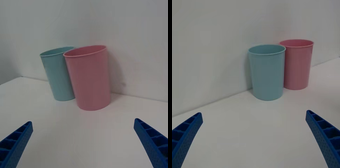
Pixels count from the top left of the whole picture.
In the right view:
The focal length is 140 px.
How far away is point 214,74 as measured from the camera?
608 mm

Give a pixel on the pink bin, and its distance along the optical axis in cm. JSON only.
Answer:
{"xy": [297, 63], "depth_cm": 62.0}

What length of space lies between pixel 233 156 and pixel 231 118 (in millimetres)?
169

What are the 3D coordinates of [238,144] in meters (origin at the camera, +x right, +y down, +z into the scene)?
(-0.058, 0.191, 0.448)

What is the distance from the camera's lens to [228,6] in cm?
52.9

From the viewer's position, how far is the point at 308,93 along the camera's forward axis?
2.158 ft

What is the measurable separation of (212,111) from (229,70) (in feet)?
0.647

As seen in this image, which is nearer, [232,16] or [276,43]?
[232,16]

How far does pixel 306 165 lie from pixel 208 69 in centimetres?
48.8

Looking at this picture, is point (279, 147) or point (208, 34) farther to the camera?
point (208, 34)

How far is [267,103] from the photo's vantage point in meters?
0.622

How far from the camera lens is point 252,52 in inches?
25.08

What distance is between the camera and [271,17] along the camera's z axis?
63.7cm

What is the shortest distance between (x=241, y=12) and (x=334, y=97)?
554 millimetres

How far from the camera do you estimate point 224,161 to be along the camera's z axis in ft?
1.304

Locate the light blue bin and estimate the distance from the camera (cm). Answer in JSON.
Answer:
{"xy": [267, 72], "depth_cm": 56.3}

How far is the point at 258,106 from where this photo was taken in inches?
24.02

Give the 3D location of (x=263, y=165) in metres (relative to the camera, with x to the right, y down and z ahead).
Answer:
(0.019, 0.220, 0.381)

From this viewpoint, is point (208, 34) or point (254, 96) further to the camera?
point (254, 96)
